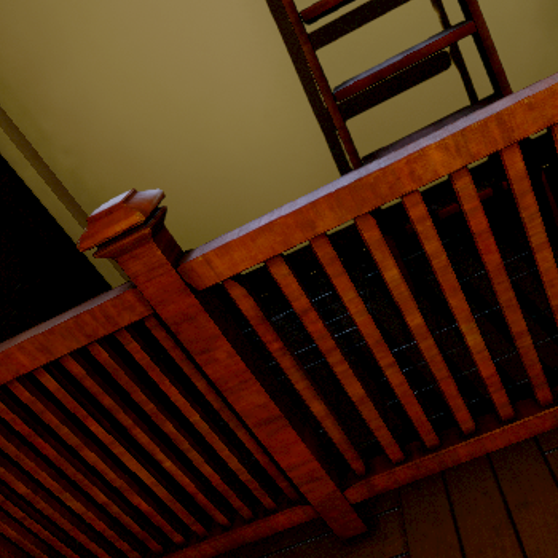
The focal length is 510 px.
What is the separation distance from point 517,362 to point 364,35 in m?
1.73

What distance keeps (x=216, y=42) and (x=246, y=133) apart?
1.43ft

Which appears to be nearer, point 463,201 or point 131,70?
point 463,201

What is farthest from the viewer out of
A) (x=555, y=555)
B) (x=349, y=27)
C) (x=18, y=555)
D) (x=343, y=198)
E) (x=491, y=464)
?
(x=349, y=27)

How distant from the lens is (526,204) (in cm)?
97

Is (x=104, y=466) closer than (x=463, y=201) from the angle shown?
No

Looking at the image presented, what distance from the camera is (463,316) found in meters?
1.10

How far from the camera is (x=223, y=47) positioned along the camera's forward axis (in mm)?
2551

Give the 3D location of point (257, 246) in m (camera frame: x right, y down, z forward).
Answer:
(-0.04, -0.06, 1.04)

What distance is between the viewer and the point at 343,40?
97.6 inches

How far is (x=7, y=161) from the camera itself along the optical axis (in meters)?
2.79

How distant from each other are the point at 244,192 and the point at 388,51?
3.41ft

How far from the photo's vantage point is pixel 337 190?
98cm

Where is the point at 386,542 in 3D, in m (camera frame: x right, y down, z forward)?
(0.30, 0.72, 1.35)

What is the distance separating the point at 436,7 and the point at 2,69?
2.09 meters

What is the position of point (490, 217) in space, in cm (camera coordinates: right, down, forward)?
(110, -32, 251)

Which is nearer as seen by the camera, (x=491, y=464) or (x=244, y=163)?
(x=491, y=464)

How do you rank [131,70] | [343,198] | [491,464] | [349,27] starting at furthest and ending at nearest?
[131,70]
[349,27]
[491,464]
[343,198]

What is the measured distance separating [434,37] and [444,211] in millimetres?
675

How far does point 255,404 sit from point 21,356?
1.69 feet

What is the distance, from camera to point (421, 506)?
1.38 meters

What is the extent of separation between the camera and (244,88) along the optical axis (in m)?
2.63

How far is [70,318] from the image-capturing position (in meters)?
1.16
